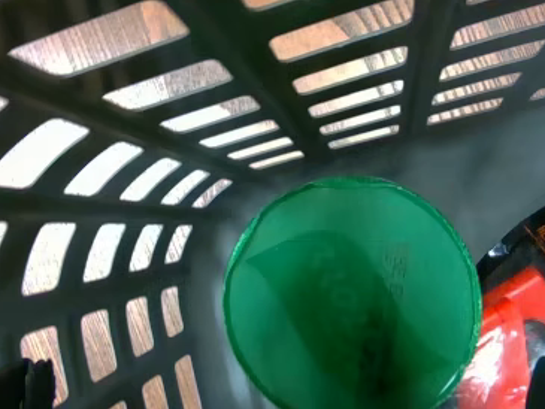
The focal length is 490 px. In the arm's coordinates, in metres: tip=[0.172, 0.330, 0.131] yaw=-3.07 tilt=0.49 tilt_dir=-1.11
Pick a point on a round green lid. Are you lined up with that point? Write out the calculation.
Round green lid: at (354, 302)
Spot straight below the gripper: (310, 338)
Gap right in the image ~ 0.012 m
Gap up in the image ~ 0.010 m
Image right, in the arm's axes = (cos(yaw), sin(yaw)) = (cos(-3.07), sin(-3.07)) = (-0.997, -0.072)
Image up, in the arm's axes = (-sin(yaw), cos(yaw)) = (0.072, -0.997)
Move = gap right * image right + gap up * image up = 0.012 * (-0.997, -0.072) + 0.010 * (0.072, -0.997) = (-0.011, -0.011) m
Target = tip + move = (0.172, 0.330) + (-0.011, -0.011) = (0.161, 0.319) m
Distance to move = sqrt((-0.011)**2 + (-0.011)**2) = 0.016 m
Lined up (within 0.02 m)? 0.016 < 0.02, so yes
